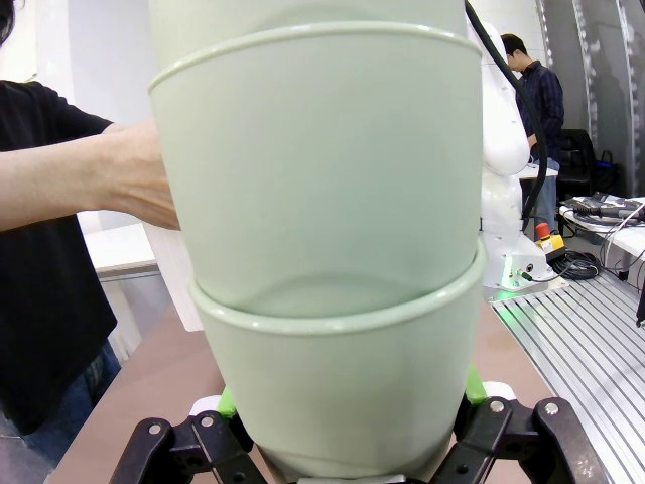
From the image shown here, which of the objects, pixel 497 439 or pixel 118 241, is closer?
pixel 497 439

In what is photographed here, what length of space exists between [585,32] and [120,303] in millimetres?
4396

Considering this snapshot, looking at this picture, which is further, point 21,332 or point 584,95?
point 584,95

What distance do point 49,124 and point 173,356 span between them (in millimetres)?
463

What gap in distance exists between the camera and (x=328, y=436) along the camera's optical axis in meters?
0.079

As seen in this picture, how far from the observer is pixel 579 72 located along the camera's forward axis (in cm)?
263.2

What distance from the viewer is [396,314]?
0.220 ft

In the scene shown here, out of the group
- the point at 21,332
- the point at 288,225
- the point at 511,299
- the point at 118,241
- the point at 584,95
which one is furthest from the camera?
the point at 584,95

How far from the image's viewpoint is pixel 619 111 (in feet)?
7.494

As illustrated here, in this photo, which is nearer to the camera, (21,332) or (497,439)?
(497,439)

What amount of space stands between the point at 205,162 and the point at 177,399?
47.2 centimetres

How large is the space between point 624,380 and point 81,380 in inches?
38.72

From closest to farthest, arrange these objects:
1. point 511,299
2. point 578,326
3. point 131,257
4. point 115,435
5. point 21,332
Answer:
point 115,435, point 21,332, point 578,326, point 511,299, point 131,257

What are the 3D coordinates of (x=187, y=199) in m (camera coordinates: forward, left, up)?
(0.068, 0.027, 0.010)

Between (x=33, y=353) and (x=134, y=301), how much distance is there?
166.9 centimetres

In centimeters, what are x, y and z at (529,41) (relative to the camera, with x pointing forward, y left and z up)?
(310.0, -223.9, 226.1)

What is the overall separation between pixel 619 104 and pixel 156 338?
3.619 m

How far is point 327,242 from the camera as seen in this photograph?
0.062 meters

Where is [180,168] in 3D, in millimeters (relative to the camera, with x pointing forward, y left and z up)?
(66, 28, 15)

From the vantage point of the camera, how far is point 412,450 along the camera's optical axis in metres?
0.085

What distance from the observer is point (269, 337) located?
0.225 ft

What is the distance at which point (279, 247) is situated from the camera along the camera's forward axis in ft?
0.207

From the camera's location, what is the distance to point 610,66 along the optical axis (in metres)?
2.228
